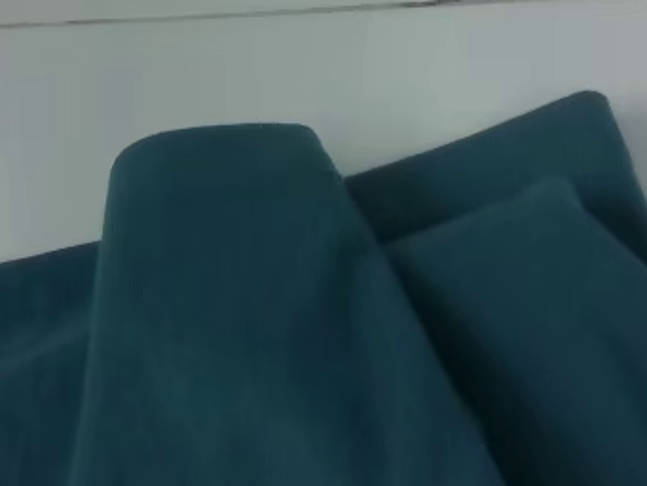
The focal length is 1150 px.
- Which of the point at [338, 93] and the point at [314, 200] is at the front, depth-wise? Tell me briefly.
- It looks like the point at [314, 200] is nearer.
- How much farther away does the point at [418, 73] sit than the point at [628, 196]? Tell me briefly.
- 0.046 m farther.
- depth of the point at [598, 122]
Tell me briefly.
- 0.272 m, roughly.
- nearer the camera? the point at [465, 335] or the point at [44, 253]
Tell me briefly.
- It looks like the point at [465, 335] is nearer.
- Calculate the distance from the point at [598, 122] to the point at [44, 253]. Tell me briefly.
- Best guess: 0.145 m.
